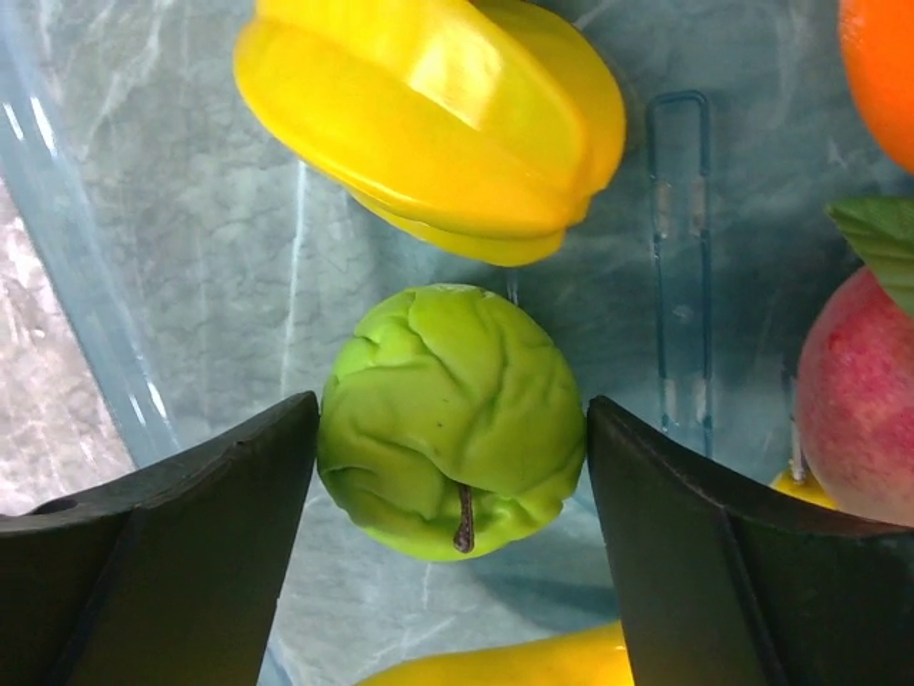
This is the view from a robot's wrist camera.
**What's the left-right separation from the fingertips to the orange at pixel 874,27?**
Right 6.7 cm.

**Tell me how far into the scene the orange at pixel 874,27 sits, measured from the camera.**
Around 8.4 cm.

